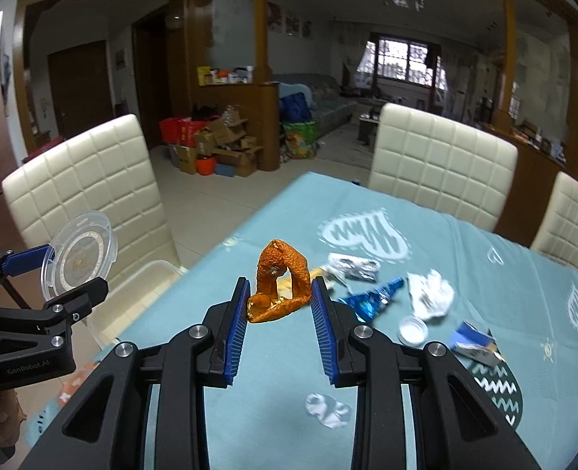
Question: Is it more than 10 inches from the camera to the point at (127, 166)? (yes/no)
Answer: yes

Question: What distance is there between the point at (425, 261) and the point at (164, 177)?
Answer: 100.5 inches

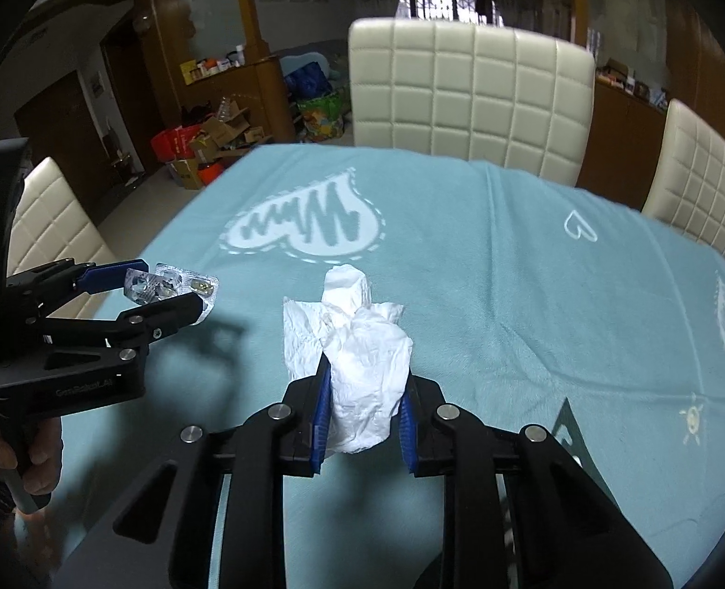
Question: Is it more than 30 inches from the camera to the point at (343, 208)? (yes/no)
Answer: no

Question: What distance is there between the point at (316, 256) and the point at (517, 514)?
Answer: 8.9 inches

